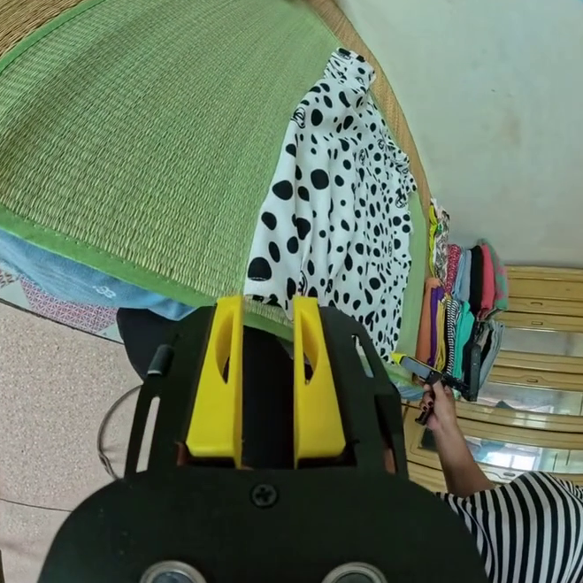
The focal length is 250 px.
How far into the scene is the point at 278,95, counting from the camera (cm)?
33.3 cm

which one is more distant the point at 303,170 or the point at 75,164
the point at 303,170

Estimate, in the real 3D scene, the distance from the point at 164,94 to the point at 457,244. Give it in cm.
208.8 cm

